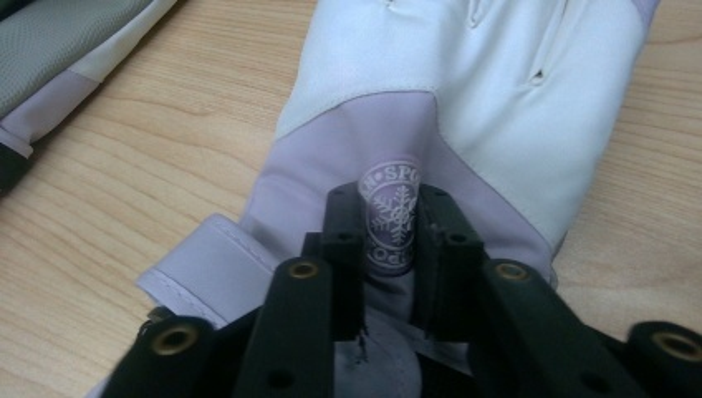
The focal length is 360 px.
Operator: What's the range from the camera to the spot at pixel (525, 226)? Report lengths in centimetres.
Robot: 9.3 cm or so.
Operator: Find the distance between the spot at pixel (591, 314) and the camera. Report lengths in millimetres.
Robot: Roughly 107 mm.
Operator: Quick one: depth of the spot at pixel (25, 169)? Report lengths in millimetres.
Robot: 161 mm, roughly.
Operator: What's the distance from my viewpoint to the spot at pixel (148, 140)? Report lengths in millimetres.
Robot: The camera is 161 mm from the spot at pixel (148, 140).
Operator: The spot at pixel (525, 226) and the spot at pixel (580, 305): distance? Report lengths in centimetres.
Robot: roughly 3.9 cm
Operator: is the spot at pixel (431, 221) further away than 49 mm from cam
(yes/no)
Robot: Yes
